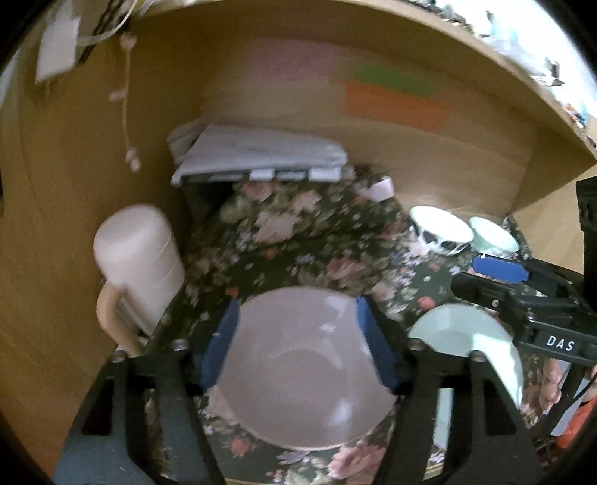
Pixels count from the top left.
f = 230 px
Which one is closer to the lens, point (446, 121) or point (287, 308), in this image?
point (287, 308)
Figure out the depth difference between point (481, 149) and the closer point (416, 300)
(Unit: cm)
6.1
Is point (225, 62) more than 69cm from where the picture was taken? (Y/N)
N
